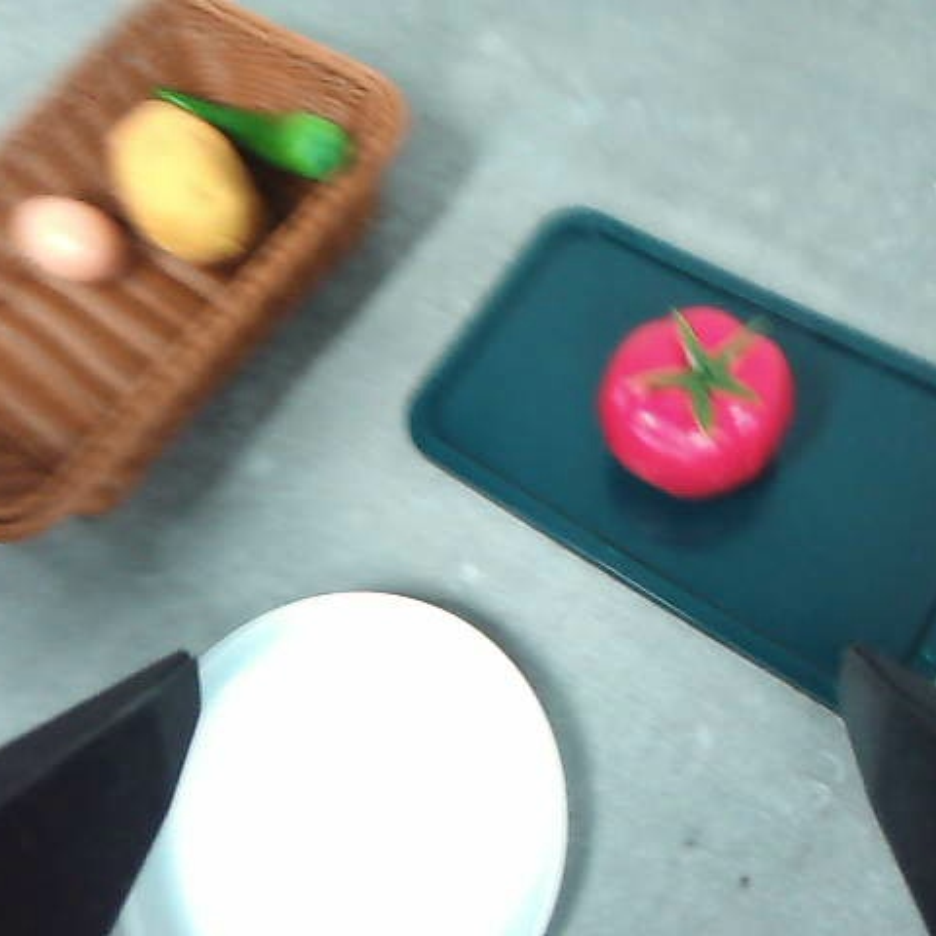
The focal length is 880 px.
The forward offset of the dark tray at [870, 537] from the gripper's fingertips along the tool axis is twenty-four centimetres.
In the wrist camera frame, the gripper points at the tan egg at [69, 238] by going up.
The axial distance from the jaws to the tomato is twenty-three centimetres.
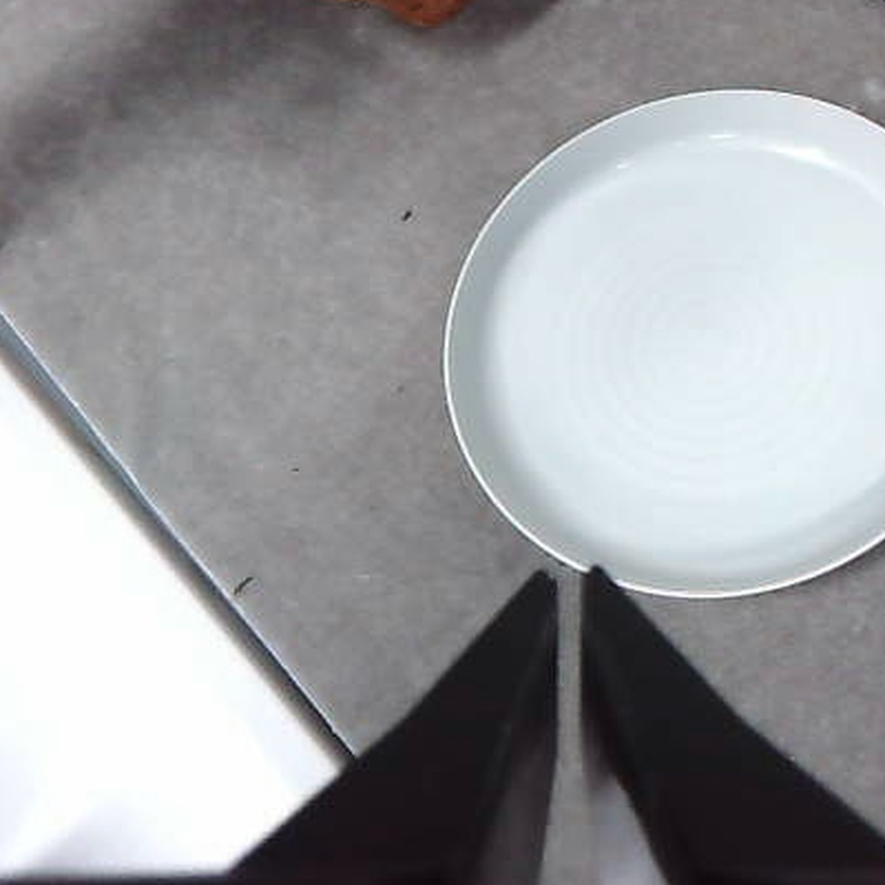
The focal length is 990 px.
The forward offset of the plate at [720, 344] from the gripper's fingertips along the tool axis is twenty-two centimetres.
